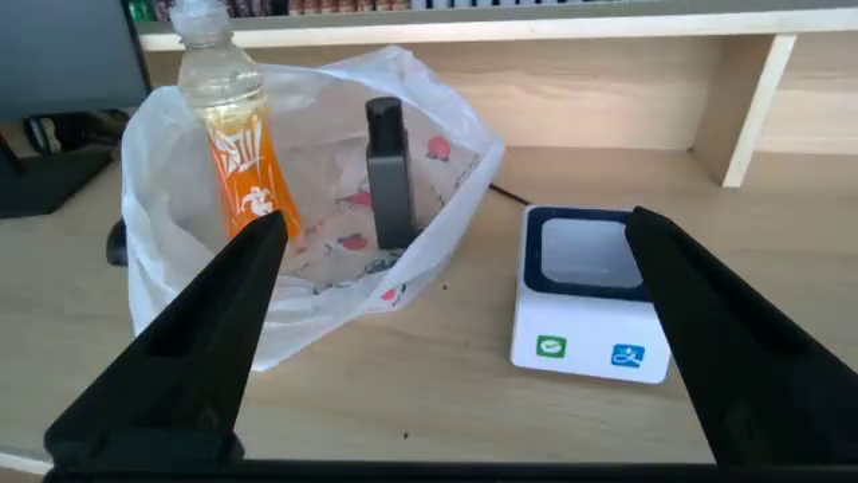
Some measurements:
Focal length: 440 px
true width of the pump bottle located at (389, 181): 38mm
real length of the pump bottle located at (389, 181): 143mm
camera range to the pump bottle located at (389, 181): 396mm
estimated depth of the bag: 392mm
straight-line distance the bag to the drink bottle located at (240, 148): 79mm
